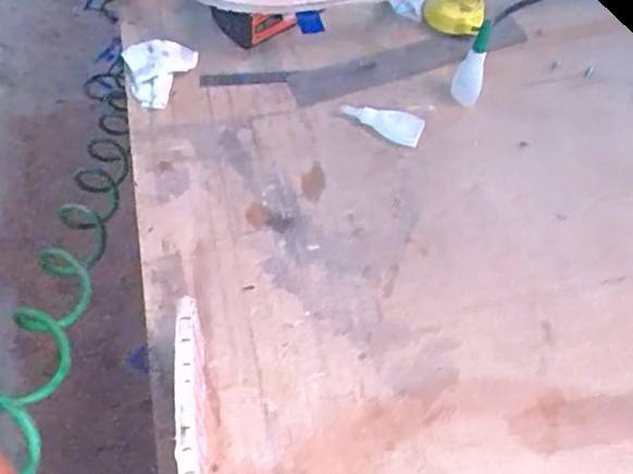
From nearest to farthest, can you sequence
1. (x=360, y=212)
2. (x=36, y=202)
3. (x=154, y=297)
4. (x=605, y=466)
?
(x=605, y=466)
(x=154, y=297)
(x=360, y=212)
(x=36, y=202)

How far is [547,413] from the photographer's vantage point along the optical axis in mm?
491

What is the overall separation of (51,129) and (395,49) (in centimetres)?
117.9

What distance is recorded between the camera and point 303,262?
549 millimetres

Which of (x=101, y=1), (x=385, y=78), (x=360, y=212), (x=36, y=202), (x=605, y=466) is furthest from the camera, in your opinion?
(x=101, y=1)

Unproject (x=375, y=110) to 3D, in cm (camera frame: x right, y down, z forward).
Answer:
(5.8, -12.5, 61.7)

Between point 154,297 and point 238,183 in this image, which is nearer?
point 154,297

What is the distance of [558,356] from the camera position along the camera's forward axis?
0.515 metres

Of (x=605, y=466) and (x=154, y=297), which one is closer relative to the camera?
(x=605, y=466)

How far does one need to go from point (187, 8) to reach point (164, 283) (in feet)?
1.079

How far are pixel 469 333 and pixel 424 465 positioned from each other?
11.5 centimetres

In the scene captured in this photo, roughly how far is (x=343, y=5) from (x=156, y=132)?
22.9 centimetres

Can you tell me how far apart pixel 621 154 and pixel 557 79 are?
0.104m

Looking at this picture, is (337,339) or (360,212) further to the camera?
(360,212)

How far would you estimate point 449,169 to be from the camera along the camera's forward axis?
2.002 ft

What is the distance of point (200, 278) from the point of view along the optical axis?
21.02 inches

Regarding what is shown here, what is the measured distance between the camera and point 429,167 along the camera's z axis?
1.999ft

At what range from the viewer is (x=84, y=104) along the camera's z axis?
1.625 meters

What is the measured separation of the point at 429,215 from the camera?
22.82 inches

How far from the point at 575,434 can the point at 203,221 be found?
1.162 ft

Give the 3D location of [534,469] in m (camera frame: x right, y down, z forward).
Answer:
(0.162, 0.173, 0.465)

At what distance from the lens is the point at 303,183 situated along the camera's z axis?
0.588 metres

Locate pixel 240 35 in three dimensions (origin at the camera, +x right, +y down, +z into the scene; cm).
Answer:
(-8.3, -22.1, 68.5)
